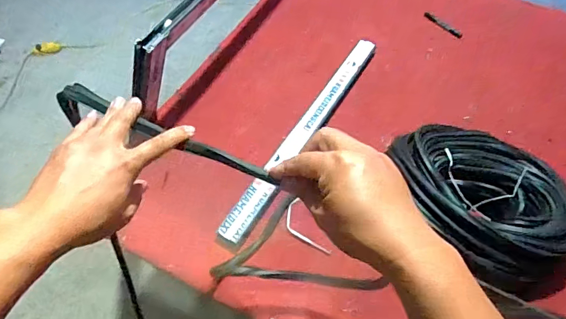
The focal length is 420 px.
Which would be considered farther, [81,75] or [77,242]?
[81,75]

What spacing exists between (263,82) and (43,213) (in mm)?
755

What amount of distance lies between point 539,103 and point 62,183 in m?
1.55

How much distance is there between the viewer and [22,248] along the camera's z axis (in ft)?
1.18

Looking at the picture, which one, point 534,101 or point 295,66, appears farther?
point 534,101

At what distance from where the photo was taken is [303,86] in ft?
3.46

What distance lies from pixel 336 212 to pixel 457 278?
10.9 centimetres

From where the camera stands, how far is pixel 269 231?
2.676 ft

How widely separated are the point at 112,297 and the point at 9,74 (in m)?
1.43

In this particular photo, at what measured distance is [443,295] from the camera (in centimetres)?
32.5

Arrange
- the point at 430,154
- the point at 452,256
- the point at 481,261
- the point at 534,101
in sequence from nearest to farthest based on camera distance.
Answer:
the point at 452,256, the point at 481,261, the point at 430,154, the point at 534,101

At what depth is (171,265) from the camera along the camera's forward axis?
829 mm

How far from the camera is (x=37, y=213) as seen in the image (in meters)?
0.38

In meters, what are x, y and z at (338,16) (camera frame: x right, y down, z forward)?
(0.182, -0.470, 1.369)

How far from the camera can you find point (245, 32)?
1.27 meters

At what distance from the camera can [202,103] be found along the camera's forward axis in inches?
40.62

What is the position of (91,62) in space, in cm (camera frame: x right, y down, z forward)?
(-113.6, -57.7, 250.1)

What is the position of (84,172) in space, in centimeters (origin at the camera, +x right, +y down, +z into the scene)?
(-19.6, 1.3, 41.7)

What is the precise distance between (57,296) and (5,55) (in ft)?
4.98

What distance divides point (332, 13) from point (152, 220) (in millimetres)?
897

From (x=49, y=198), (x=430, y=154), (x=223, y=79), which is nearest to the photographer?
(x=49, y=198)

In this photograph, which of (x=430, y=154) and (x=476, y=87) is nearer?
(x=430, y=154)

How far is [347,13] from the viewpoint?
1.38m
